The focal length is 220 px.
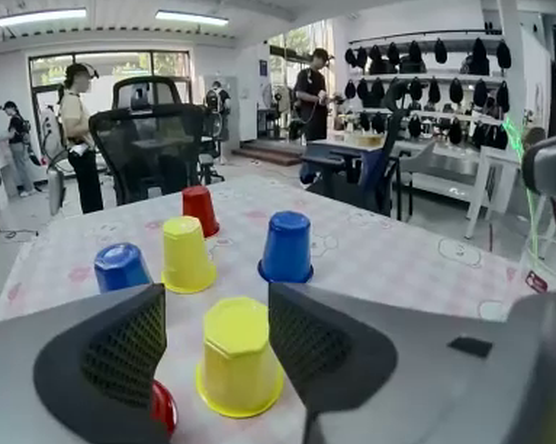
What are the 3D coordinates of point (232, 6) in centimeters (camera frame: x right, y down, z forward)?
(-47.5, -324.5, 232.8)

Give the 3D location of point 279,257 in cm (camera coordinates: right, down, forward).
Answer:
(0.2, 4.3, 27.2)

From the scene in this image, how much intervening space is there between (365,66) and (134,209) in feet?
10.687

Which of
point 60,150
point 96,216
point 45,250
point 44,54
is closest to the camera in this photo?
point 45,250

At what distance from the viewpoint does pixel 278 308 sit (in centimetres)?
9.9

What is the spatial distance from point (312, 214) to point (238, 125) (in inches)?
196.31

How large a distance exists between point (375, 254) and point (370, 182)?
966mm

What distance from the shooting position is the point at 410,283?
29.3cm

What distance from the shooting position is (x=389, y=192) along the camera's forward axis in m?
1.338

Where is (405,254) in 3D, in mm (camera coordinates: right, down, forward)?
(203, 56, 350)

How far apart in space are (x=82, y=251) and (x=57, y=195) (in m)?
1.801

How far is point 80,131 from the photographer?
1052 mm

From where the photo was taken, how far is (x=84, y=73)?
3.050 ft

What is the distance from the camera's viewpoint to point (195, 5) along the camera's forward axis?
7.584ft

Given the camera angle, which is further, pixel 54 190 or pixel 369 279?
pixel 54 190

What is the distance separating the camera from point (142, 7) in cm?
198.0

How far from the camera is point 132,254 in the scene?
185mm

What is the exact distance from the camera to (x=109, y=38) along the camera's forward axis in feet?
7.624

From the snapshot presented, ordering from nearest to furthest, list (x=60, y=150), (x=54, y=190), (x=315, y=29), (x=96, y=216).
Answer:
1. (x=96, y=216)
2. (x=60, y=150)
3. (x=54, y=190)
4. (x=315, y=29)

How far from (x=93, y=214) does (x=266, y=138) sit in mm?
5417

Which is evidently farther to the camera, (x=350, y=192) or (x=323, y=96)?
(x=323, y=96)

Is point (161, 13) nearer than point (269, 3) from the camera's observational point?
Yes

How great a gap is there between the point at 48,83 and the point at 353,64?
16.654 feet
